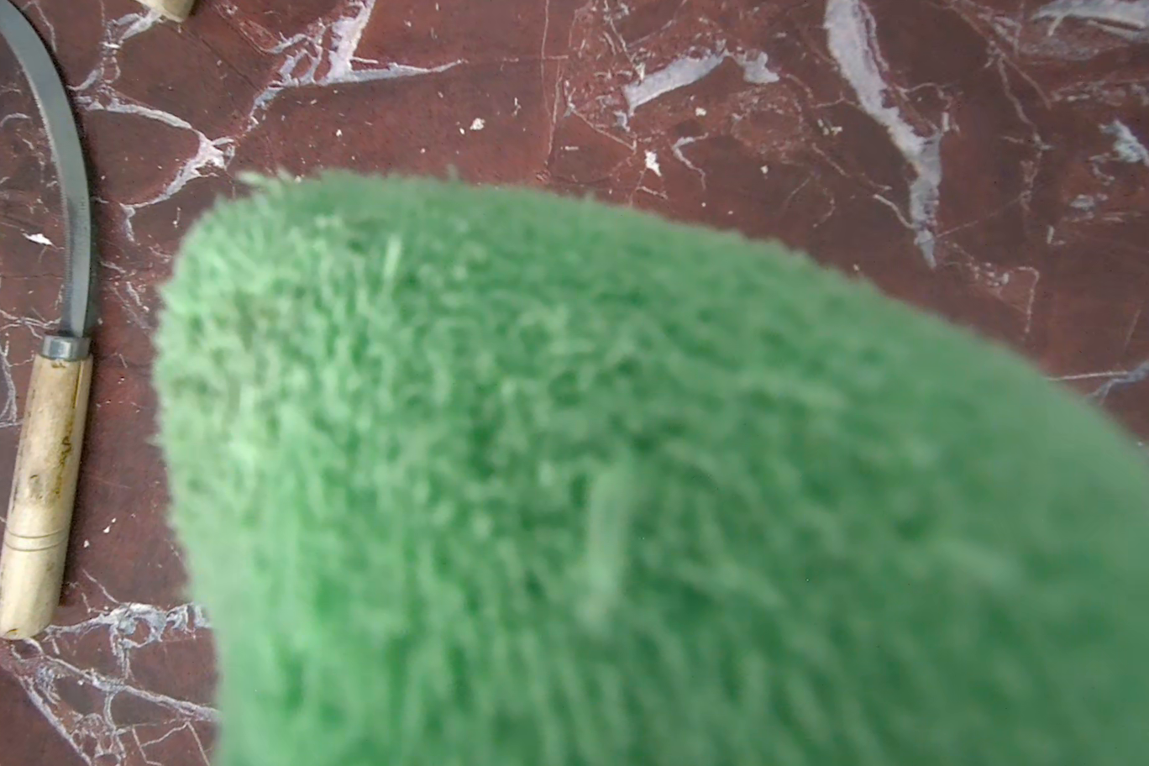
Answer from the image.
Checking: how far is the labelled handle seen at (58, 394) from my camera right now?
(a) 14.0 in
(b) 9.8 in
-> (b)
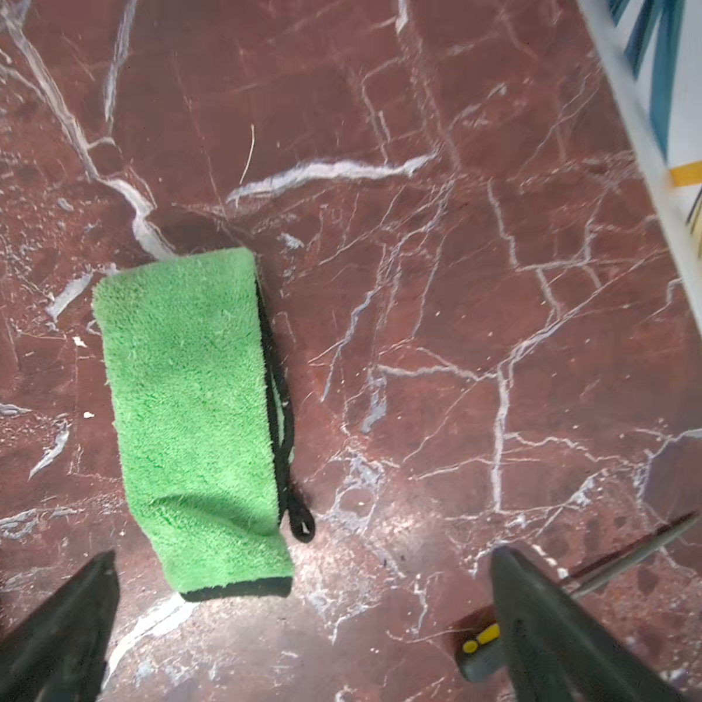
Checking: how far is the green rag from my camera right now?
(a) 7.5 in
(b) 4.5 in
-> (a)
